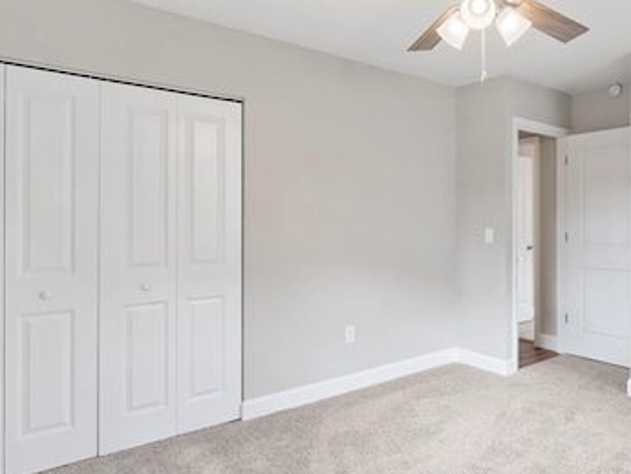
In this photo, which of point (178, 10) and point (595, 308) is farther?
point (595, 308)

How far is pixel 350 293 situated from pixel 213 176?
1280 mm

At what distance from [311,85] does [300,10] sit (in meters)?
0.70

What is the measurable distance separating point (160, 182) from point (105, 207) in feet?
1.00

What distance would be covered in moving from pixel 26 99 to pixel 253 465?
2102 mm

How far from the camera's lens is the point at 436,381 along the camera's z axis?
12.5ft

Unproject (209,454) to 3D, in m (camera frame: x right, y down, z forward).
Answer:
(-0.53, 1.15, 2.89)

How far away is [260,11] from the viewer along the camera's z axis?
9.70 ft

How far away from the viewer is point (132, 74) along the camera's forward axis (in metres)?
2.99

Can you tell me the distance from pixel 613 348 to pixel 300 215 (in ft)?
9.49

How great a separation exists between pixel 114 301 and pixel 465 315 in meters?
2.65

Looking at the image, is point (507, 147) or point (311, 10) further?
point (507, 147)

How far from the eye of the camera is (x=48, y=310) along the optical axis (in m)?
2.84

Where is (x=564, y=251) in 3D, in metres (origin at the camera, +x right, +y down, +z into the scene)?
(2.30, 0.14, 4.39)

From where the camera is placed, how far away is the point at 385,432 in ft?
9.76

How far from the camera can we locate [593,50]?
3150 millimetres

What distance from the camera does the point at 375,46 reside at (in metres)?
3.38

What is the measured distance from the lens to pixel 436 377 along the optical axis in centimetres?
390

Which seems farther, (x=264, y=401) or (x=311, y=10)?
(x=264, y=401)

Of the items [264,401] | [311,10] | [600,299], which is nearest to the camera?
[311,10]

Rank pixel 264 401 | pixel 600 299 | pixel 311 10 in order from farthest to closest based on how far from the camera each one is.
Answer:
pixel 600 299 > pixel 264 401 > pixel 311 10

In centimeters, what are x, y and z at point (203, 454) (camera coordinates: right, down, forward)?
(-55, 115, 290)

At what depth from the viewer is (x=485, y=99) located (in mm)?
4050
